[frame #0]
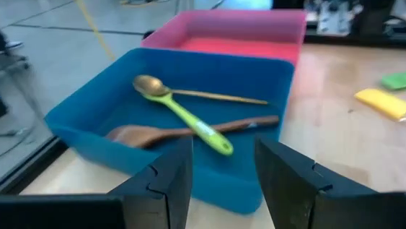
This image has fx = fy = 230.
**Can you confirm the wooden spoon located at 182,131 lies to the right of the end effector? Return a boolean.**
false

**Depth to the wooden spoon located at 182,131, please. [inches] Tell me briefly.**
11.4 inches.

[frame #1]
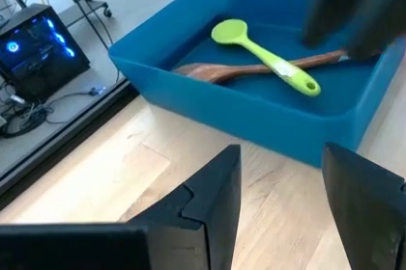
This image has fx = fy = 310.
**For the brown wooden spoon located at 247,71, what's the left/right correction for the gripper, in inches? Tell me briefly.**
Maybe 0.5 inches left.

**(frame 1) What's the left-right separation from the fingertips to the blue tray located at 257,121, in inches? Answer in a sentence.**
I'd say 0.2 inches left.

